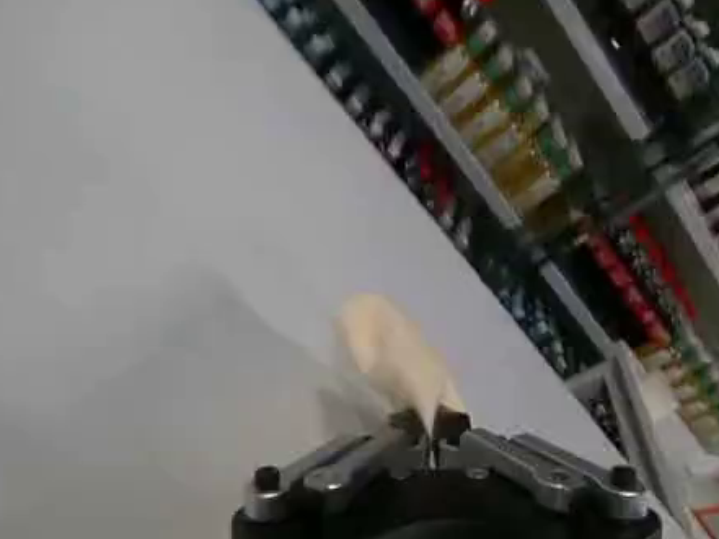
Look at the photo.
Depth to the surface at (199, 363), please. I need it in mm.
Close to 229 mm.
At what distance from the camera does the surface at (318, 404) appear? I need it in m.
That's 0.273 m.
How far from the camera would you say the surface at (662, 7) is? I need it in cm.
111.2 cm from the camera.
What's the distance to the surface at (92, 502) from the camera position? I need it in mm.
The depth is 168 mm.
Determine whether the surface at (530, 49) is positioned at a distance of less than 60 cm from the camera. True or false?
False
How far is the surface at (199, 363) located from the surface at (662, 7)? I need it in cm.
Around 128.2 cm.
